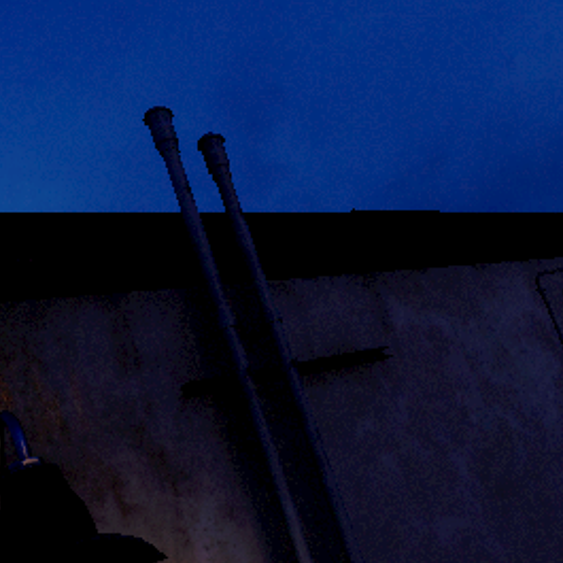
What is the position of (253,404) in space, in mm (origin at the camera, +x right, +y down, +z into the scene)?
(-94, 438, 2330)

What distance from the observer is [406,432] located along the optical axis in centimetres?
283

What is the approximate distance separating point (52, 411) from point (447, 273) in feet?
6.98

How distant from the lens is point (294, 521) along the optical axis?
2.20 metres

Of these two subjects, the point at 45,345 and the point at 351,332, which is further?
the point at 351,332

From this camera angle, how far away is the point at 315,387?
267cm

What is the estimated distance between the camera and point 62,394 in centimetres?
212

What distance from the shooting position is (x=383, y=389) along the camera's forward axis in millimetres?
2867

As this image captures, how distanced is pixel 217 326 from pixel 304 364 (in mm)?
427

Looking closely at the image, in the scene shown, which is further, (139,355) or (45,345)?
(139,355)

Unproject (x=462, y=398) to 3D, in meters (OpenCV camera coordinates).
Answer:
(0.85, 0.56, 3.11)

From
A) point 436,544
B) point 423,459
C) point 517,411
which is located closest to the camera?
point 436,544

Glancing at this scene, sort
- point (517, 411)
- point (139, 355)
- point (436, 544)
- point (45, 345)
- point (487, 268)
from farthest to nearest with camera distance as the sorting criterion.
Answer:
point (487, 268)
point (517, 411)
point (436, 544)
point (139, 355)
point (45, 345)

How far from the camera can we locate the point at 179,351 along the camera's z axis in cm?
241

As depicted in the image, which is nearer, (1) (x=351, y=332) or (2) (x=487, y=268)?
(1) (x=351, y=332)

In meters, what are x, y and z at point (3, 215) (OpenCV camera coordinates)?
(-0.86, -0.19, 2.20)

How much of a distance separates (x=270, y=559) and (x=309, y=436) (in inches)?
17.7

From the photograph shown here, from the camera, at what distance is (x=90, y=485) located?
2029 millimetres

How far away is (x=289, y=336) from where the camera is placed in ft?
8.92

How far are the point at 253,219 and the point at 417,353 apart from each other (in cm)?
98

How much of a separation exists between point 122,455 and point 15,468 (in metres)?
0.69

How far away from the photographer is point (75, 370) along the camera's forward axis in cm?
218

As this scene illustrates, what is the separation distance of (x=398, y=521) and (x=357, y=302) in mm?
964
